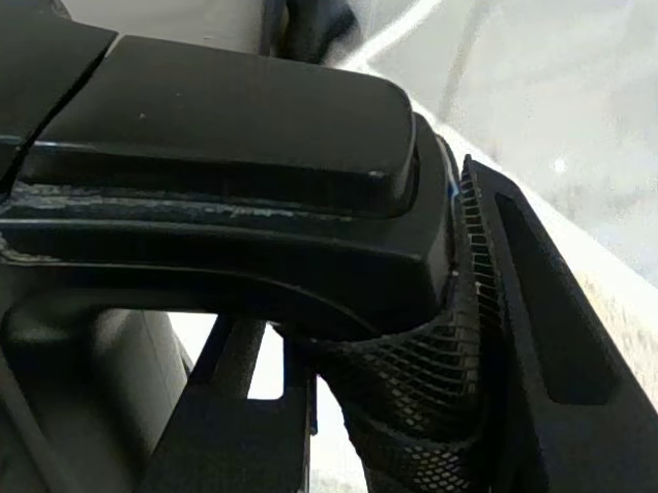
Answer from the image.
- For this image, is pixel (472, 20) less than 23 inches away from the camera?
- yes
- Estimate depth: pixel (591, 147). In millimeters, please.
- That's 335 millimeters.
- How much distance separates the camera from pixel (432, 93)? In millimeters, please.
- About 405 millimeters from the camera.
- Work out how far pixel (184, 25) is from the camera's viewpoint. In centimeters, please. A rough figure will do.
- Looks like 42 centimeters.
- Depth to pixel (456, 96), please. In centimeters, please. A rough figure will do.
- Roughly 39 centimeters from the viewpoint.
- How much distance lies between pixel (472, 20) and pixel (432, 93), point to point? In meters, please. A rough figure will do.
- It comes to 0.05 meters.
